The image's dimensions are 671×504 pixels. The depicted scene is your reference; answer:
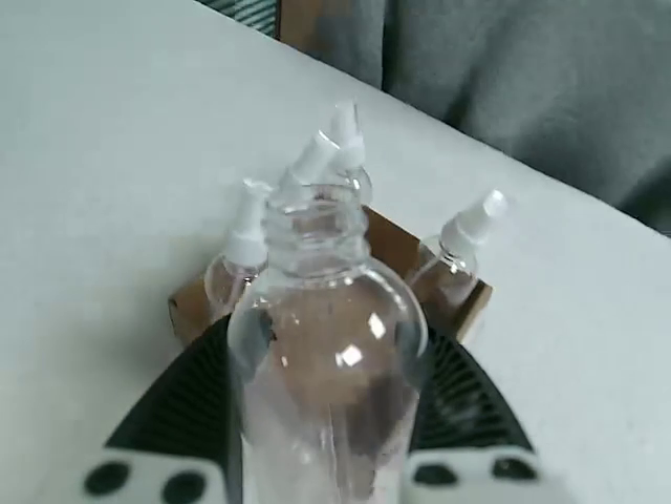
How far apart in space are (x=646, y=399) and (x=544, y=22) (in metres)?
0.32

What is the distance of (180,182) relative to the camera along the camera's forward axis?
0.40 meters

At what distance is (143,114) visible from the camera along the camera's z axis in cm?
43.5

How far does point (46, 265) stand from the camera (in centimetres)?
33.2

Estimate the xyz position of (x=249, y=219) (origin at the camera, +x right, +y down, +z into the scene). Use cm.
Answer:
(-4.1, -1.4, 20.2)

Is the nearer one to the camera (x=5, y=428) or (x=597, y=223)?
(x=5, y=428)

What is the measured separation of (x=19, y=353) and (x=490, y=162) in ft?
1.40

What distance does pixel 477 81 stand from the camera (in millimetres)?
481

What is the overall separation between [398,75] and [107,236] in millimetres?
349

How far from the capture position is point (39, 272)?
0.33m

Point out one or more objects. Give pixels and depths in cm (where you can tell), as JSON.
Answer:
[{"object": "open bottle", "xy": [325, 345]}, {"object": "capped bottles", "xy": [448, 265], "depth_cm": 26.8}, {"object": "cardboard box", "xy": [473, 308], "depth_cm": 30.1}]

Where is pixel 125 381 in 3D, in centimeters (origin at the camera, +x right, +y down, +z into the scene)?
(-13.7, 8.0, 29.5)

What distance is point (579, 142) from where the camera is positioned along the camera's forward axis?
46.6 centimetres

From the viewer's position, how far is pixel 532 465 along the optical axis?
0.08m

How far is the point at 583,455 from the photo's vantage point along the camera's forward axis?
12.51 inches

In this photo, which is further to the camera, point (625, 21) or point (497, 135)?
point (497, 135)

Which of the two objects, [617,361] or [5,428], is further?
[617,361]

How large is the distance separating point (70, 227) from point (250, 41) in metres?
0.30
